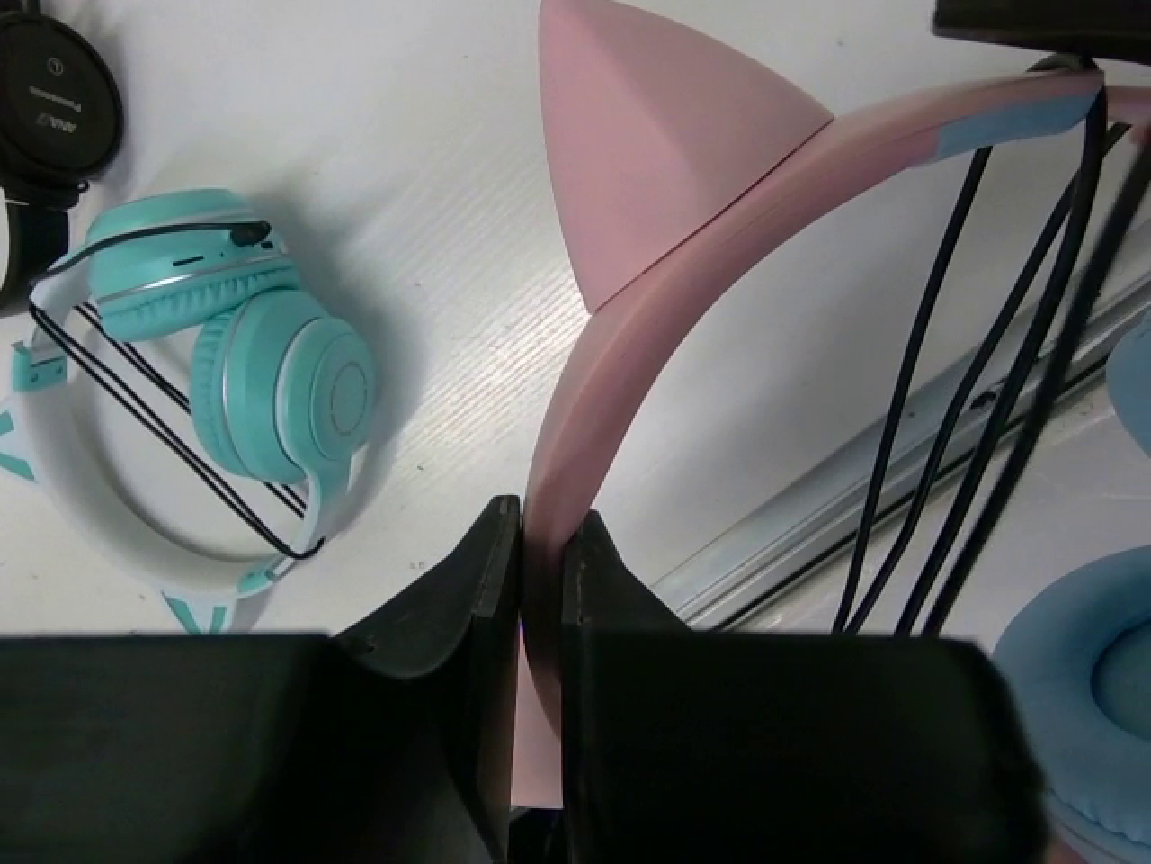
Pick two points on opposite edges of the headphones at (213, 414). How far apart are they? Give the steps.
Real size ≈ 16.3 cm
Opposite edges: (52, 267), (331, 521)
Apparent size = √((331 - 52)² + (521 - 267)²) = 377 px
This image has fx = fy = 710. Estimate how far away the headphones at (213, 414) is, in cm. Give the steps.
Depth = focal length × real size / apparent size = 710 × 16.3 / 377 = 30.7 cm
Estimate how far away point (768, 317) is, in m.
0.315
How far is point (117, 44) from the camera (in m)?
0.336
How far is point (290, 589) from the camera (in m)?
0.387
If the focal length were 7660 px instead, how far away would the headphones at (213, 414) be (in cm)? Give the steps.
Depth = focal length × real size / apparent size = 7660 × 16.3 / 377 = 331.2 cm
